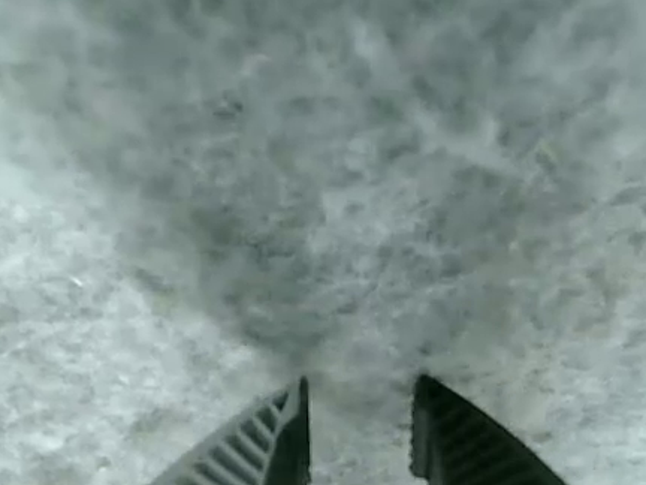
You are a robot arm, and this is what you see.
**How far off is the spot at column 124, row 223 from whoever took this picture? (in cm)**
It's about 9.6 cm away.

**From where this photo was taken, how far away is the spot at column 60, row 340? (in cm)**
It's 11.5 cm away.

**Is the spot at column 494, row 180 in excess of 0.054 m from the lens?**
Yes.

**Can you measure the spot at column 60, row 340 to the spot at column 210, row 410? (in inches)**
My estimate is 1.2 in.

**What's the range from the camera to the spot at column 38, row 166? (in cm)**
That's 9.0 cm.

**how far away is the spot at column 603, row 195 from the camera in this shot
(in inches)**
It's about 3.6 in away.

